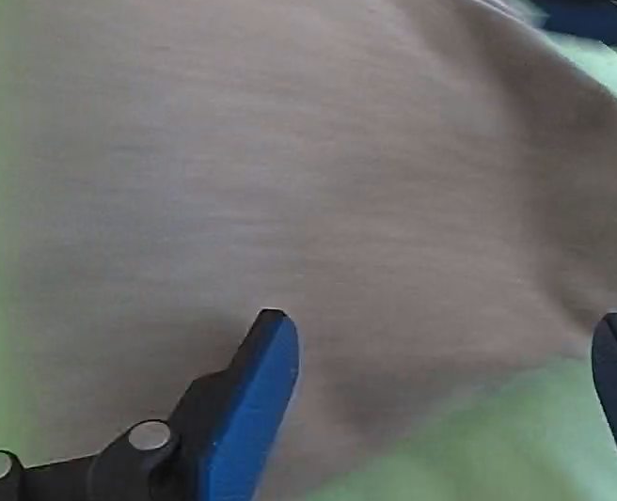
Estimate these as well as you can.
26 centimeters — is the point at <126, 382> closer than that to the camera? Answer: Yes
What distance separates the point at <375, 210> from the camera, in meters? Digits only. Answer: 0.205
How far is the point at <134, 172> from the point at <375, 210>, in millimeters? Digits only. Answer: 85
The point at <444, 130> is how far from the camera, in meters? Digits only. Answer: 0.222
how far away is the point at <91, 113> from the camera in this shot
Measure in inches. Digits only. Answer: 7.3
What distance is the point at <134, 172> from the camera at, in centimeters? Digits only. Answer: 18.4
